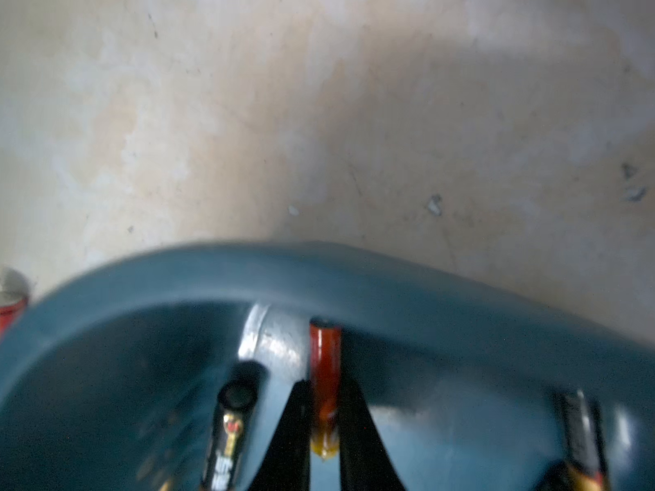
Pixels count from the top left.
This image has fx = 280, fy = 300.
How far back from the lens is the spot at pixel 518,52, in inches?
3.1 inches
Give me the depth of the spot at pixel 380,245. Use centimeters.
9.1 centimeters
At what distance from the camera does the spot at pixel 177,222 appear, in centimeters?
9.6 centimeters
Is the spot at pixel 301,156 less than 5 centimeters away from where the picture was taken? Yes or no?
no
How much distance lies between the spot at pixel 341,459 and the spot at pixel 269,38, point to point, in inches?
4.6 inches
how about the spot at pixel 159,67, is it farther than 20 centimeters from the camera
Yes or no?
no
